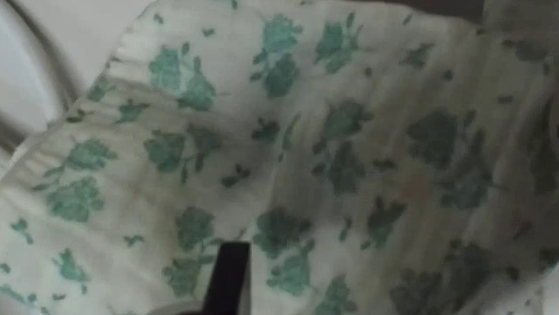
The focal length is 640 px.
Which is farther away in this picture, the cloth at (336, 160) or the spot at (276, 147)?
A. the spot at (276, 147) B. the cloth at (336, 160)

A. the spot at (276, 147)

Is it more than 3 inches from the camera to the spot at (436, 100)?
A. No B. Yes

B. Yes

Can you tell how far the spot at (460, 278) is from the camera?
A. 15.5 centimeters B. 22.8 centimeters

A. 15.5 centimeters

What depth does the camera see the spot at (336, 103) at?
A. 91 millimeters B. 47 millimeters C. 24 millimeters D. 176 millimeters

D. 176 millimeters

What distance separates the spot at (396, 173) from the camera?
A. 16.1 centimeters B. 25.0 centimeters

A. 16.1 centimeters

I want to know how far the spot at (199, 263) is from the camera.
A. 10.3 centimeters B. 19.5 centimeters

B. 19.5 centimeters

